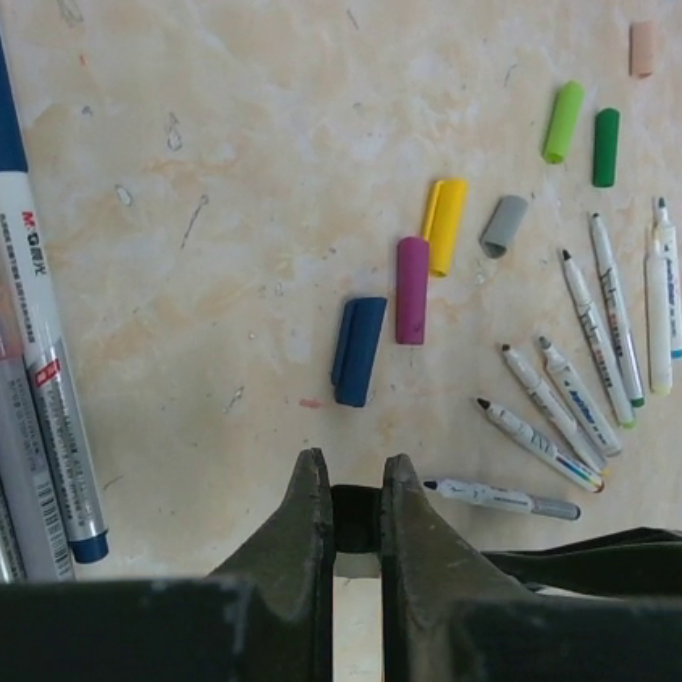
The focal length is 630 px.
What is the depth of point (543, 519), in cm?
34.5
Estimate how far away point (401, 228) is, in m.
0.25
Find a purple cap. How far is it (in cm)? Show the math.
Location: (411, 265)
Endpoints: (409, 343), (414, 236)
Apparent size = √((414 − 409)² + (343 − 236)²) = 107 px
Physical size ≈ 4.1 cm
Depth = focal length × physical size ÷ apparent size = 630 × 4.1 ÷ 107 = 24.1 cm
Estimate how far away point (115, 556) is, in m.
0.18
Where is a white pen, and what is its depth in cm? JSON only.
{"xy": [616, 303], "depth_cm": 37.5}
